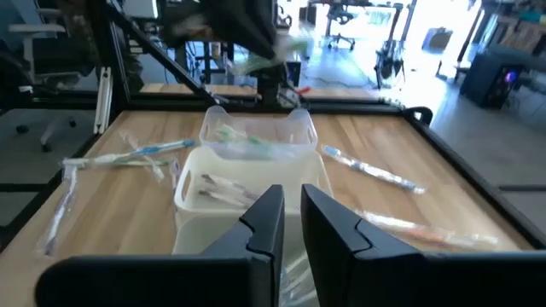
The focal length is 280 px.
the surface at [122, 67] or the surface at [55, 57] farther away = the surface at [55, 57]
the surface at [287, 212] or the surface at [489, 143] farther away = the surface at [489, 143]
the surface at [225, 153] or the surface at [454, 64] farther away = the surface at [454, 64]
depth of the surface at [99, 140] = 565 millimeters
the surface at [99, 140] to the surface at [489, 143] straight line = 2860 millimeters
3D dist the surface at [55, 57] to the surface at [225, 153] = 1927 millimeters
